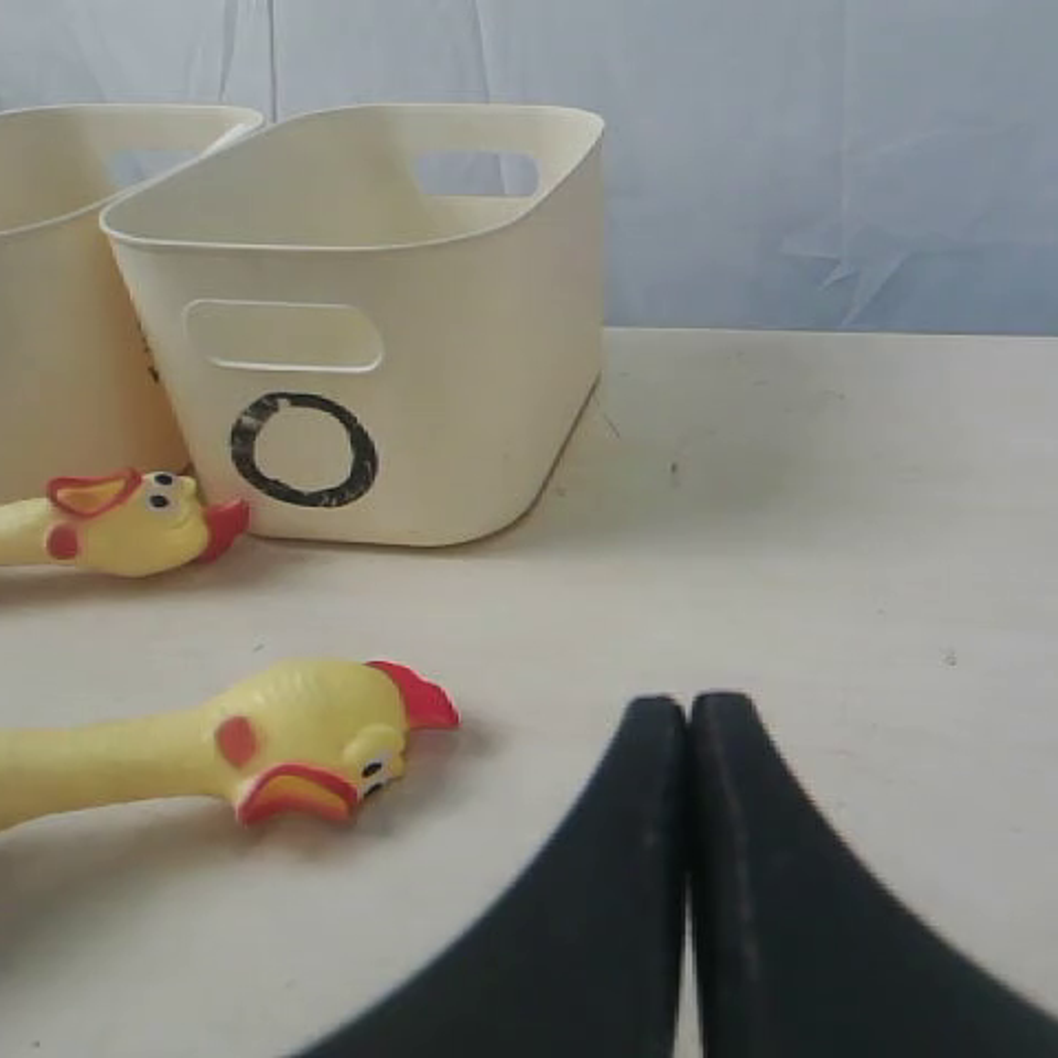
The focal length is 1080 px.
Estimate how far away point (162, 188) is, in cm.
47.8
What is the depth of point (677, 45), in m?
0.73
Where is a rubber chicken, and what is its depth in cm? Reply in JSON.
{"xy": [131, 523], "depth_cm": 44.8}
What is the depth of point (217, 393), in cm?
44.8
